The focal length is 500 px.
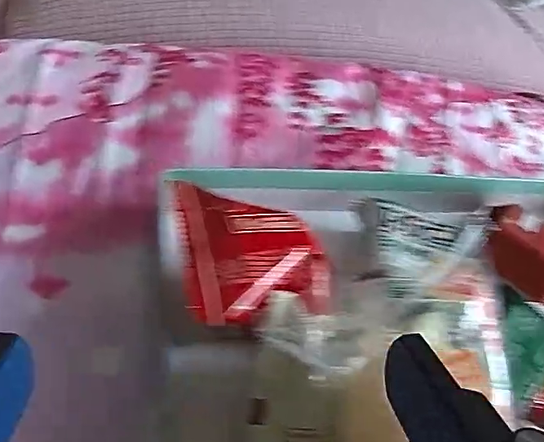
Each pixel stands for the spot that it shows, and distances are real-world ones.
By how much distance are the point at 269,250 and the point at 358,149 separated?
0.14m

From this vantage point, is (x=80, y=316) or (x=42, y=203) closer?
(x=80, y=316)

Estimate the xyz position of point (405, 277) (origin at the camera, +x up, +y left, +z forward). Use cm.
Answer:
(-2.7, -6.3, 22.9)

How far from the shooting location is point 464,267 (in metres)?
0.24

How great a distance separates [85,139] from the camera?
10.35 inches

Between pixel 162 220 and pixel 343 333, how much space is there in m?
0.11

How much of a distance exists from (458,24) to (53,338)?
1.459ft

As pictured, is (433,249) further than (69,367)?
Yes

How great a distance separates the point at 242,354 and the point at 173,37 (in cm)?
24.5

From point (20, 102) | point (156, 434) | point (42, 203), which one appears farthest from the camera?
point (20, 102)

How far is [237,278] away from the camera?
182 millimetres

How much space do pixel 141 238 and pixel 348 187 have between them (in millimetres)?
112

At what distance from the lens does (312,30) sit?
0.38 meters

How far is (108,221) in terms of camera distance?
238 mm

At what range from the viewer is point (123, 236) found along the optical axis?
236mm

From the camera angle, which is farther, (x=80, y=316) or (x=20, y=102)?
(x=20, y=102)

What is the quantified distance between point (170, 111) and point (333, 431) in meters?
0.20

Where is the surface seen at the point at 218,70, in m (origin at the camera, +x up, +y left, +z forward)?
(0.099, 0.034, 0.318)

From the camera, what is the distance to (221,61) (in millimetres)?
327

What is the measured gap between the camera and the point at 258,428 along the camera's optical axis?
173 millimetres

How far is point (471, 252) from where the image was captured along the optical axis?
247mm

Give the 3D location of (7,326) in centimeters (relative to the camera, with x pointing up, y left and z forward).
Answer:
(-4.8, 11.5, 19.5)

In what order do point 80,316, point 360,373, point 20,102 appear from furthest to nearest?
point 20,102 → point 80,316 → point 360,373
